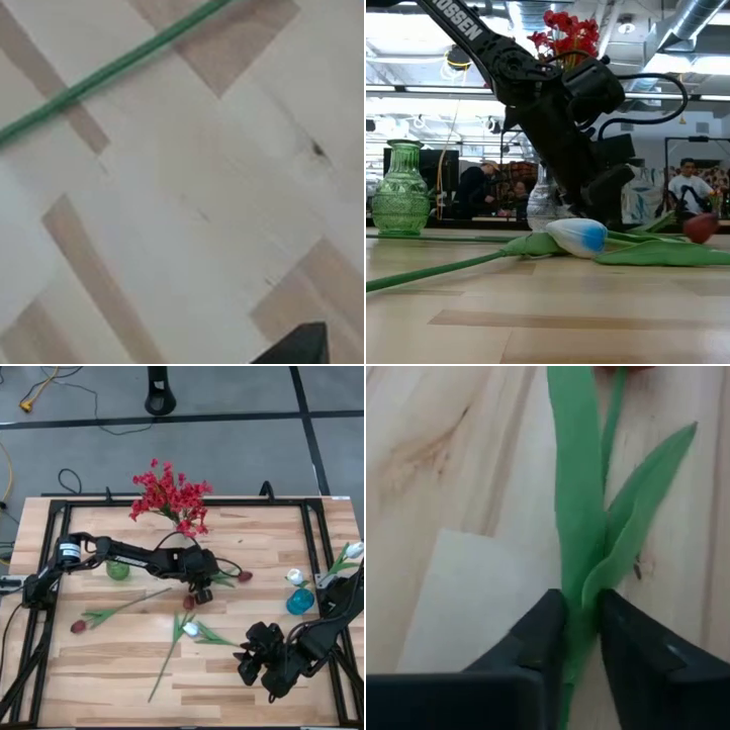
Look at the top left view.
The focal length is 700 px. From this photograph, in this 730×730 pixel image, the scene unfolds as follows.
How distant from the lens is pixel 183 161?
0.276 metres

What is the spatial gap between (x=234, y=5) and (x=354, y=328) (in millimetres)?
141

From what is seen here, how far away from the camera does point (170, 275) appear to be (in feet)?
0.864

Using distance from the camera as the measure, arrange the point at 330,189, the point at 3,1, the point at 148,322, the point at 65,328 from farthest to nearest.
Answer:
the point at 3,1, the point at 65,328, the point at 148,322, the point at 330,189

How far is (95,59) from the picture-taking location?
1.057 ft

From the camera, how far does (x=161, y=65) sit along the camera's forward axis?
298 millimetres

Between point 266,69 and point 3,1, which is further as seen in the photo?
point 3,1

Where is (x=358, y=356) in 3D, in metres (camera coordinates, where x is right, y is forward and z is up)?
(0.054, 0.209, -0.054)

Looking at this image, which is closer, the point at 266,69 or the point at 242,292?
the point at 242,292

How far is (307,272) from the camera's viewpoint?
0.229 metres

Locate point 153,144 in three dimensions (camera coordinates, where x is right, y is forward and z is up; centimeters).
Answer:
(-0.9, 28.8, 1.4)

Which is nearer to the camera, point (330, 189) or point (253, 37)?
point (330, 189)

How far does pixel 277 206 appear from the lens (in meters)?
0.245

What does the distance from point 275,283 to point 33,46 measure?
176 millimetres

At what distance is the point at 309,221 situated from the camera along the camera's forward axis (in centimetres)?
23.5

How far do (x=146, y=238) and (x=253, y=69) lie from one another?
7.6 centimetres

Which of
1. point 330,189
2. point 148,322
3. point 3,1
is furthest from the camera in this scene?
point 3,1

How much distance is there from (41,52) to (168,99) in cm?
8.1

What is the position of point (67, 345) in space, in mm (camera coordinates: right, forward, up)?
(-42, 281, -63)

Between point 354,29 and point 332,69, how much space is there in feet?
0.055

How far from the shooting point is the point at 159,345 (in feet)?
0.839

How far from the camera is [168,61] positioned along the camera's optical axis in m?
0.298

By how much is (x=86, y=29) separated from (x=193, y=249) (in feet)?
0.406
